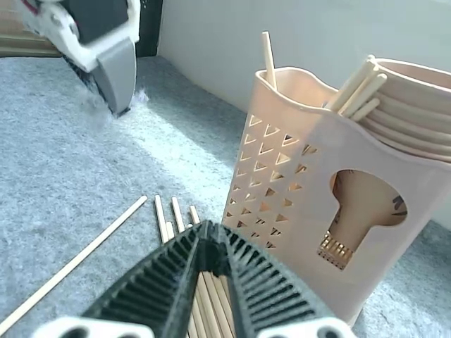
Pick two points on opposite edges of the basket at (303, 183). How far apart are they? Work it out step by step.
Real span ≈ 13.6 cm
Opposite edges: (241, 136), (405, 249)
Apparent span = √((405 − 241)² + (249 − 136)²) = 199 px
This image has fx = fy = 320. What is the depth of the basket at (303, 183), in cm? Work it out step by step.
Distance from the camera = focal length × real span / apparent span = 320 × 13.6 / 199 = 21.9 cm
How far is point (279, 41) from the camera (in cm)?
53.2
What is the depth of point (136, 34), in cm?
18.8
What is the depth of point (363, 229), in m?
0.216
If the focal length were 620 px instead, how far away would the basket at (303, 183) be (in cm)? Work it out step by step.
Distance from the camera = focal length × real span / apparent span = 620 × 13.6 / 199 = 42.4 cm
